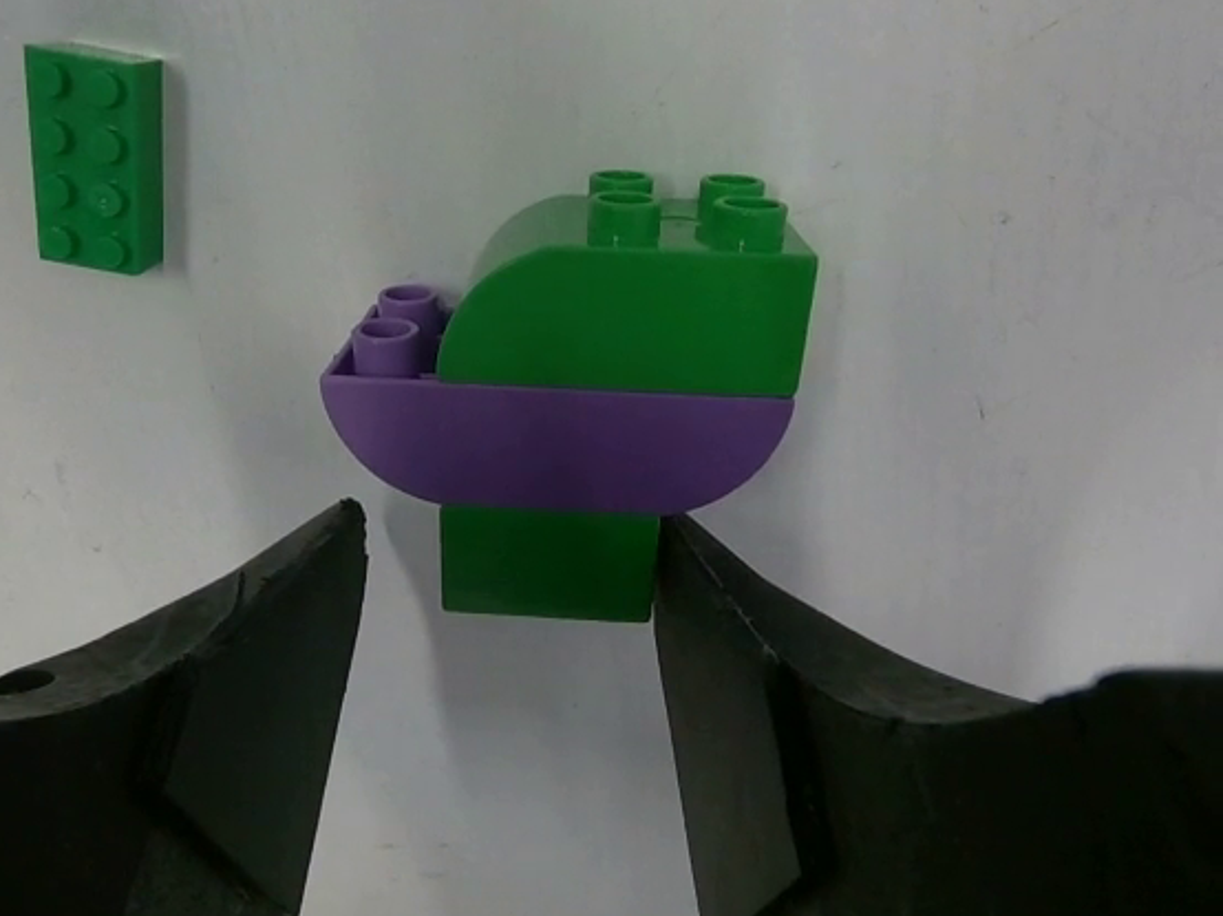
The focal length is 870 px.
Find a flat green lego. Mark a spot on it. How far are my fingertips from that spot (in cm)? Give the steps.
Where the fingertips would meet: pixel (503, 522), depth ~ 14.9 cm
Flat green lego: pixel (93, 157), depth ~ 12.5 cm
Forward = object depth - fingertip depth = 12.5 - 14.9 = -2.4 cm
Right of the fingertips ~ -5.9 cm
Down from the fingertips ~ -5.6 cm
Total distance = sqrt(forward**2 + right**2 + down**2) = sqrt((-2.4)**2 + (-5.9)**2 + (-5.6)**2) = 8.5 cm
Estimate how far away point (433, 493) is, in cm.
12.4
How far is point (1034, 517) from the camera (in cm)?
15.3
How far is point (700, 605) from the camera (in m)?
0.106
